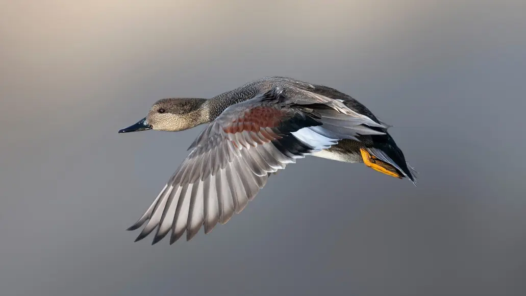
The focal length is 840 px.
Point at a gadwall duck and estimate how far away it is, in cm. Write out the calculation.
Location: (257, 148)
Edges: (129, 228), (375, 117)
Span in the image = sqrt((375 - 129)^2 + (228 - 117)^2) = 270 px
Physical span ≈ 43.0 cm
Distance = focal length * physical span / span in the image = 840 * 43.0 / 270 = 133.8 cm
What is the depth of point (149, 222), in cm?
129.3
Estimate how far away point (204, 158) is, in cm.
134.6
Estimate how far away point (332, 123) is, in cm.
134.6
